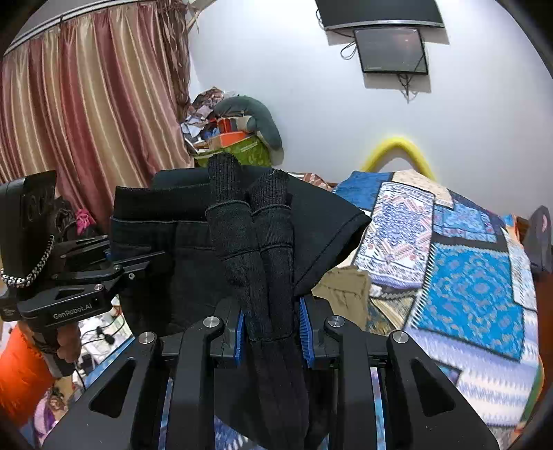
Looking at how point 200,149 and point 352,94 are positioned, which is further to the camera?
point 200,149

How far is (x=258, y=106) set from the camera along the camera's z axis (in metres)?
1.391

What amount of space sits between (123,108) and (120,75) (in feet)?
1.024

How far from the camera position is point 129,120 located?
120.5cm

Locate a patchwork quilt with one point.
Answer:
[466, 277]

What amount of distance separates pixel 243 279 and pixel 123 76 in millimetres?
1901

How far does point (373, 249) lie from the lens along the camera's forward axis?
428mm

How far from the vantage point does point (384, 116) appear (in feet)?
3.446

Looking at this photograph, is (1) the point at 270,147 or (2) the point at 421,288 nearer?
(2) the point at 421,288

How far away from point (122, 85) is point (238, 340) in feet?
6.166

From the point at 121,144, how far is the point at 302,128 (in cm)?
135.7

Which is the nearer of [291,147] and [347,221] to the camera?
[347,221]

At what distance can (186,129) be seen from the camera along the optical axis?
1578mm

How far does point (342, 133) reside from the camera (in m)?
1.300

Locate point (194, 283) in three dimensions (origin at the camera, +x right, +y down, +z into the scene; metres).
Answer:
(-0.057, 0.041, 0.151)

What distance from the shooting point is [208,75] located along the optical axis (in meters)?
1.588

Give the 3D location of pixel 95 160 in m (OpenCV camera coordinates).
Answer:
(-1.231, -0.487, 1.067)

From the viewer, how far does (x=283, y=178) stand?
0.105 m
